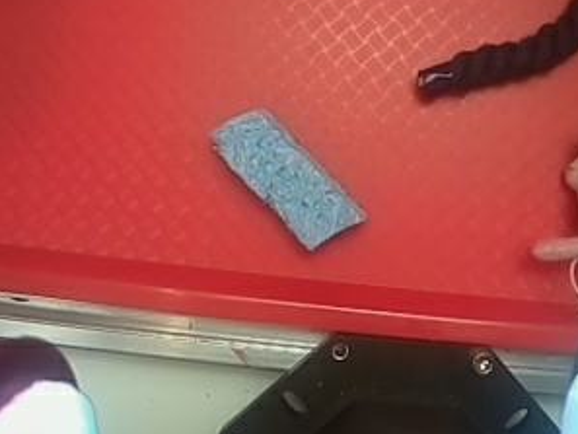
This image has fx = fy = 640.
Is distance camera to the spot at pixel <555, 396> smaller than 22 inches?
Yes
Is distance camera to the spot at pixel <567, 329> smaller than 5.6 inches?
No
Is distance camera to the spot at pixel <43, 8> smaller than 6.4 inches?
No
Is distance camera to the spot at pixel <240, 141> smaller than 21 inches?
Yes
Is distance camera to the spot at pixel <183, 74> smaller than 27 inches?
Yes
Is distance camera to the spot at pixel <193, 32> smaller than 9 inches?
No
